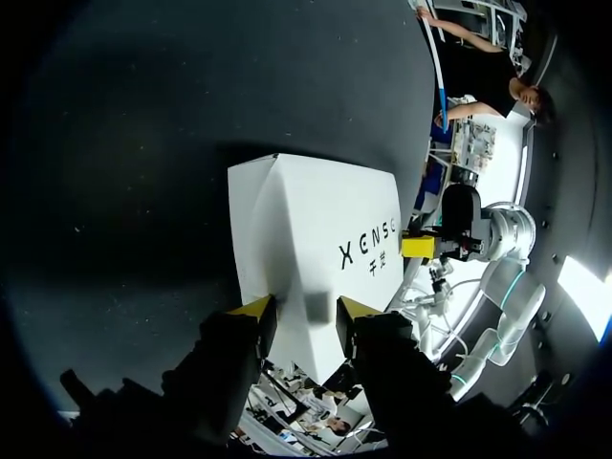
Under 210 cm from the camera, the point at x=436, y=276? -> yes
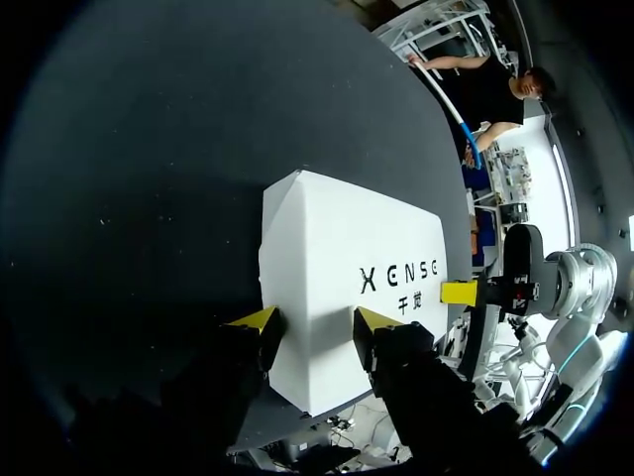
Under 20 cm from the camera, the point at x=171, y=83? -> yes
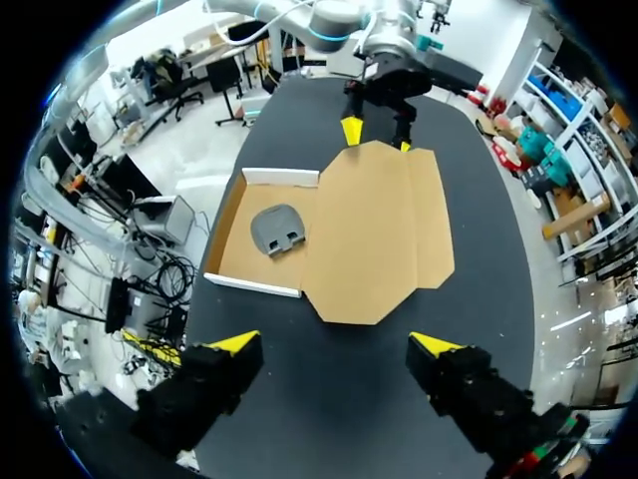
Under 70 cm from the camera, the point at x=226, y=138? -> no
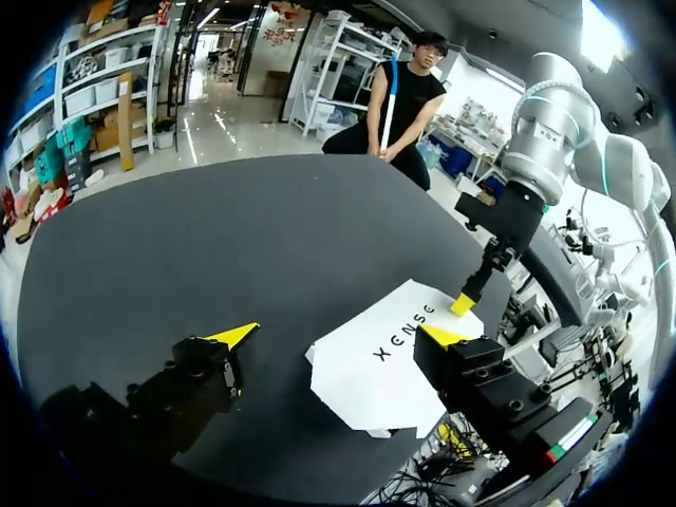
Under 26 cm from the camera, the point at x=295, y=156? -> no
